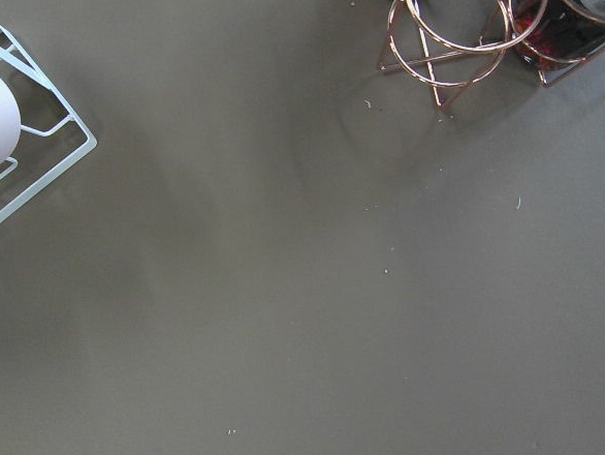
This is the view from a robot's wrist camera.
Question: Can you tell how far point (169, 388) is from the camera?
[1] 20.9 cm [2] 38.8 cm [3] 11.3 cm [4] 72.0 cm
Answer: 2

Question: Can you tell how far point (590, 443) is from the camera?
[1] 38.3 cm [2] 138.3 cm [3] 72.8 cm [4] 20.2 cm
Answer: 1

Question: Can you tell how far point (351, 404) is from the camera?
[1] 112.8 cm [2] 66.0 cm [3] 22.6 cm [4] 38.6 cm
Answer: 4

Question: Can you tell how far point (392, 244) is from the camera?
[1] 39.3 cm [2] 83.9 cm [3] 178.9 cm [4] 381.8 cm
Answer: 1

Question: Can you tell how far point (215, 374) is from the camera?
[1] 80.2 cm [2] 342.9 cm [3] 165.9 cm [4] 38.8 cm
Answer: 4

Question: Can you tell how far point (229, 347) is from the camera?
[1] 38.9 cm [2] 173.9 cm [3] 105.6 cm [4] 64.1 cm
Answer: 1

